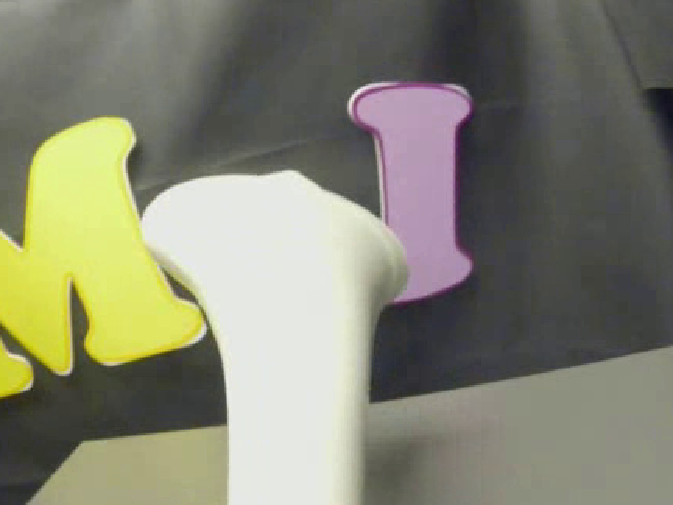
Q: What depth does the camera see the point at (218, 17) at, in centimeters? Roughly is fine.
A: Maybe 49 centimeters.
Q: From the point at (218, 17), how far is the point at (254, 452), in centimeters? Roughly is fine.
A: Roughly 53 centimeters in a straight line.
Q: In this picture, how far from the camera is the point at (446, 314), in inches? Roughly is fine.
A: 22 inches, roughly.
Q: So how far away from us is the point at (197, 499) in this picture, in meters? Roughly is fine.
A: Somewhere near 0.25 meters.
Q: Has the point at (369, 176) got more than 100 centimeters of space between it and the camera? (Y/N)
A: N
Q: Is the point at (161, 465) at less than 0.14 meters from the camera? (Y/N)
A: N
